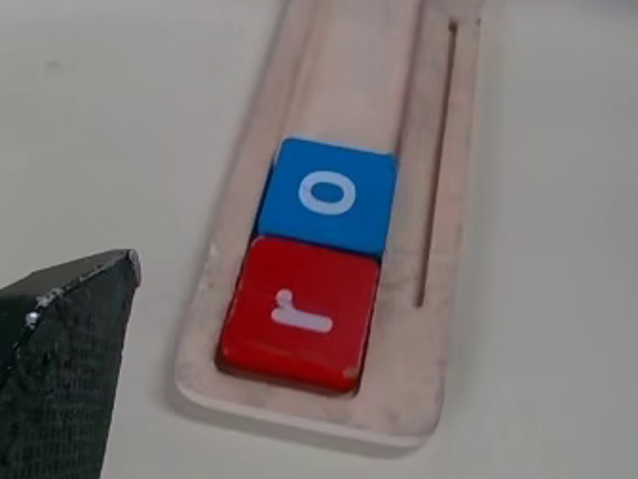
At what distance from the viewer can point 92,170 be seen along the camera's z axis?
186 mm

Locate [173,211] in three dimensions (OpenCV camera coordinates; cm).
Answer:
(-3.5, -0.7, 18.3)

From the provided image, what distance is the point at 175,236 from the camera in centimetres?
17.9

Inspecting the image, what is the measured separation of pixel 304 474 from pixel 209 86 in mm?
107

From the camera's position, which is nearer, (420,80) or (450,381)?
(450,381)

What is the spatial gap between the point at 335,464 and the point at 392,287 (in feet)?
0.14

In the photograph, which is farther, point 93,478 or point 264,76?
point 264,76

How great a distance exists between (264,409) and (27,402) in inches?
3.68

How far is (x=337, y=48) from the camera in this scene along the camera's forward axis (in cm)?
21.9

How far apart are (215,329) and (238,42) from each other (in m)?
0.09

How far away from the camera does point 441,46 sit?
0.744ft

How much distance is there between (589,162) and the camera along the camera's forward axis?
0.21m

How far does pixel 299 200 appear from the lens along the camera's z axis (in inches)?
7.22

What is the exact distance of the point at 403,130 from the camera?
0.20 meters

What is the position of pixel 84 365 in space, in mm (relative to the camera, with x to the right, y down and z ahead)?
(-26, 14, 83)

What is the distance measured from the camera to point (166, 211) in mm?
182

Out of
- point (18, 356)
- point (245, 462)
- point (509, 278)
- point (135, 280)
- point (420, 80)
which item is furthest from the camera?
point (420, 80)

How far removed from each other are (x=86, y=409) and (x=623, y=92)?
0.20 m

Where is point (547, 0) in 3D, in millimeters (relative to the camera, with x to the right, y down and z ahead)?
(76, -79, 246)

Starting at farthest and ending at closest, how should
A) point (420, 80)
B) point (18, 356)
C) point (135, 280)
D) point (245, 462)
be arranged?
1. point (420, 80)
2. point (245, 462)
3. point (135, 280)
4. point (18, 356)

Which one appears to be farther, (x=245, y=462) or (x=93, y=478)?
(x=245, y=462)

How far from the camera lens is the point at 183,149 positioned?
0.19 m

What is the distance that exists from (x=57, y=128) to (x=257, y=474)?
0.10m
